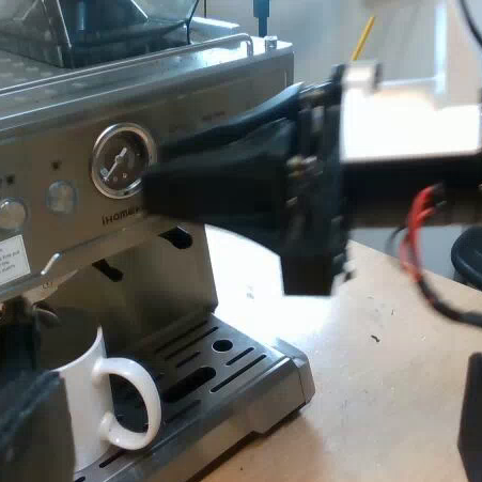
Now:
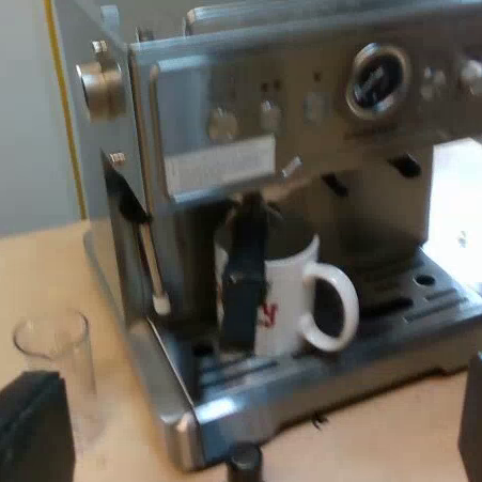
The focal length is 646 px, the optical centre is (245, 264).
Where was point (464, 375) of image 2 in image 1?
[280, 433]
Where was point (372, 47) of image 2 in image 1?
[112, 128]
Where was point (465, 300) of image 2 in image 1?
[263, 357]
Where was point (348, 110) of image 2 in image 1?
[99, 194]
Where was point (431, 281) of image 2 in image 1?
[228, 345]
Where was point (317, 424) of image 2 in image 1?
out of view
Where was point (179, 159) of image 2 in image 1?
out of view
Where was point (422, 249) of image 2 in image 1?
[214, 314]
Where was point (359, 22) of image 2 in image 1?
[90, 105]
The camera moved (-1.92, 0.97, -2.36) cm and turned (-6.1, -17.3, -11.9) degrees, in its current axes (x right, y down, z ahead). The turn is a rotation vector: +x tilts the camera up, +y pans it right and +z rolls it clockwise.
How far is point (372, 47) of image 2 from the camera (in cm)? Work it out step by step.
In image 1: (112, 128)
Lens distortion: small
Without the rotation = (112, 128) rotated by (6.1, 17.3, 11.9) degrees = (346, 51)
Parallax in x = 346 - 372 = -26 px
Pixels from centre = 346 - 245 = 101 px
Depth = (focal length × move right - pixels from centre × move ahead) / parallax = (646 × (-1.92) - 101 × (-2.36)) / (-26) = (-1240.32 - (-238.36)) / (-26) = -1001.96 / (-26) = 38.5 cm
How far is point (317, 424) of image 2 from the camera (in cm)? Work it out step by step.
In image 1: out of view, so can't triangulate
Estimated depth ≈ 53.3 cm
